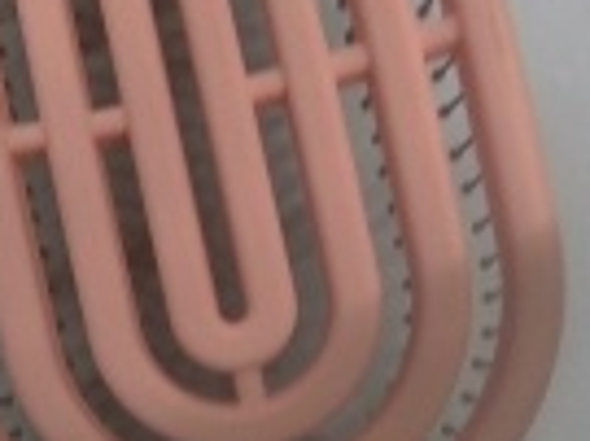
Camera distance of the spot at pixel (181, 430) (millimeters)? around 109 mm
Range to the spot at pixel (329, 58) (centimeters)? around 11.3 cm
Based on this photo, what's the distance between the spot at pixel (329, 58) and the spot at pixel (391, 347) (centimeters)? around 5.0 cm
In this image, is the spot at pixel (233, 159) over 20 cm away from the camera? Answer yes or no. no
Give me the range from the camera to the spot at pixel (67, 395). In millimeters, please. around 106 mm
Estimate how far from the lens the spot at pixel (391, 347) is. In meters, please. around 0.145 m
